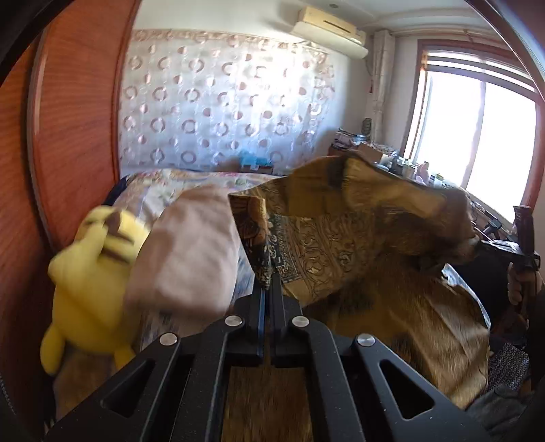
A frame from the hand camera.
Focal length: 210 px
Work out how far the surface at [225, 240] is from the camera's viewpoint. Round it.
31 cm
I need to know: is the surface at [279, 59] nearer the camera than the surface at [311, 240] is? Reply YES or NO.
NO
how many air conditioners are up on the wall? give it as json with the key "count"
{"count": 1}
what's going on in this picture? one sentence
a black gripper reaches into a bedroom where brown patterned fabric is bunched up over a bed, with a pillow and a yellow plush toy on the left and a bright window on the right.
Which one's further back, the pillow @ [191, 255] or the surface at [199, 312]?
The pillow @ [191, 255]
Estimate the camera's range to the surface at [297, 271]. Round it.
14 cm
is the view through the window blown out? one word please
yes
